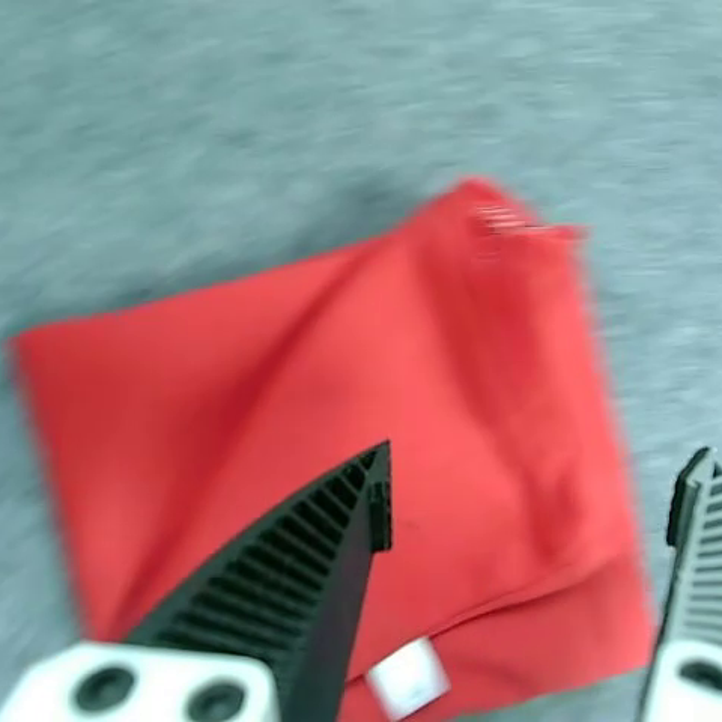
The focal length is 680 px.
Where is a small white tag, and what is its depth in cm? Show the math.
Pixel: (406, 680)
Endpoints: (378, 696), (439, 661)
Size in the image = sqrt((439 - 378)^2 + (696 - 661)^2) = 70 px
Physical size ≈ 1.9 cm
Depth = focal length * physical size / size in the image = 680 * 1.9 / 70 = 18.5 cm
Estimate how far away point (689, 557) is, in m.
0.094
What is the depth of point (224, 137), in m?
0.211
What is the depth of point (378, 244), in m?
0.204
